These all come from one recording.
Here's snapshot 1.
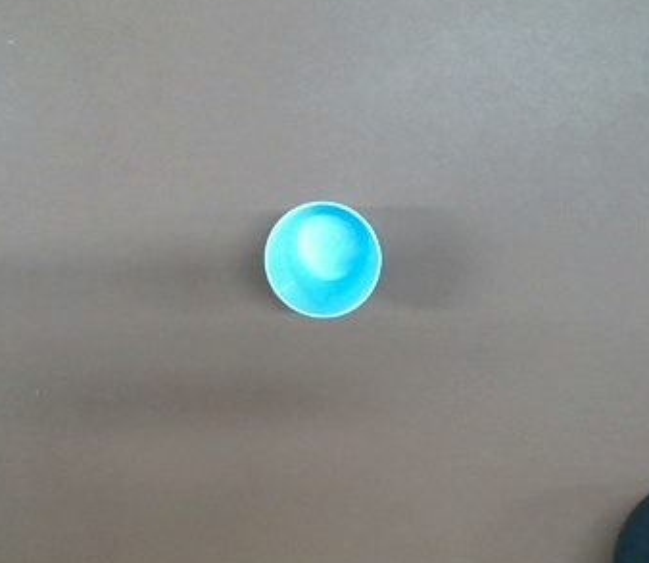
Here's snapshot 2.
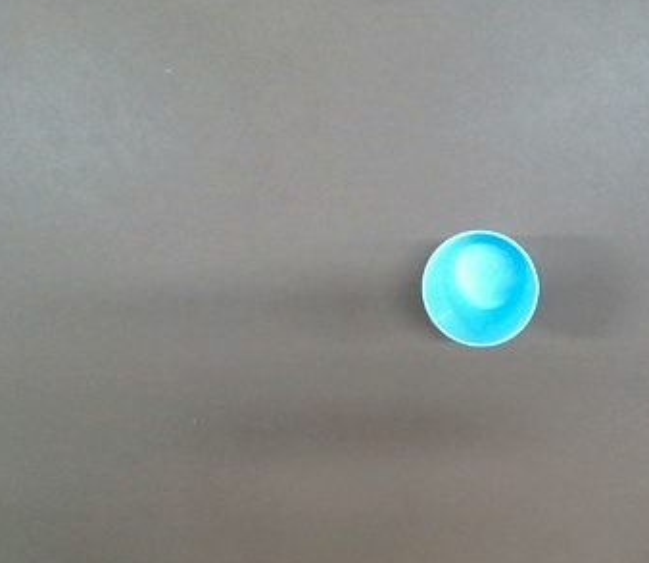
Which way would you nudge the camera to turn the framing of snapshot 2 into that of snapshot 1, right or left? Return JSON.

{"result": "right"}

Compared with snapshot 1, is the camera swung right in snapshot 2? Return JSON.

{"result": "no"}

